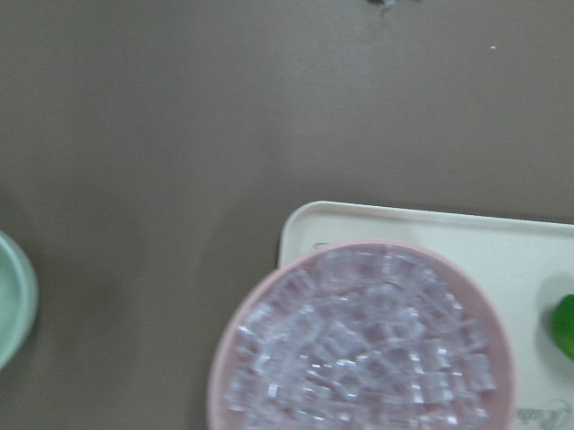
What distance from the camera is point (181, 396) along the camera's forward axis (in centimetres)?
35.2

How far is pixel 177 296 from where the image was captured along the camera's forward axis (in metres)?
0.355

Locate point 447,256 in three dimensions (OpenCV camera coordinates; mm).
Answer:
(143, 38, 371)

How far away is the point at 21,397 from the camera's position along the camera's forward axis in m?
0.342

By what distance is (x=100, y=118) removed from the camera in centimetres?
35.5

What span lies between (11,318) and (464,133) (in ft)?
1.372

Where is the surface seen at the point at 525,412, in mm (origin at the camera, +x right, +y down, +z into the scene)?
(212, 178, 369)

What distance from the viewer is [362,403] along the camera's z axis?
0.996 ft

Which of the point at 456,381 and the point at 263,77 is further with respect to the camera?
the point at 263,77

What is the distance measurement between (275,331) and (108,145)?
0.212 m

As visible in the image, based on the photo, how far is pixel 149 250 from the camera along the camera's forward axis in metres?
0.355

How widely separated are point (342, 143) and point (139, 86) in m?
0.183

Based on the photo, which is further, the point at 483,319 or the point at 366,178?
the point at 366,178

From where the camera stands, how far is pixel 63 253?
1.145 feet

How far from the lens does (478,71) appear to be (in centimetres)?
38.0

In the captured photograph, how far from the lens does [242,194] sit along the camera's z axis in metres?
0.362

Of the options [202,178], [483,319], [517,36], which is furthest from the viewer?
[517,36]

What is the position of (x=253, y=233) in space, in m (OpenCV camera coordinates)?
(-0.030, 0.017, 0.361)

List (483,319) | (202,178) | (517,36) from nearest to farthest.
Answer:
(483,319)
(202,178)
(517,36)

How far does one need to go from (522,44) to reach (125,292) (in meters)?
0.422

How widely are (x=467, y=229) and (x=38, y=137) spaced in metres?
0.382

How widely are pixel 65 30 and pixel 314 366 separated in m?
0.346
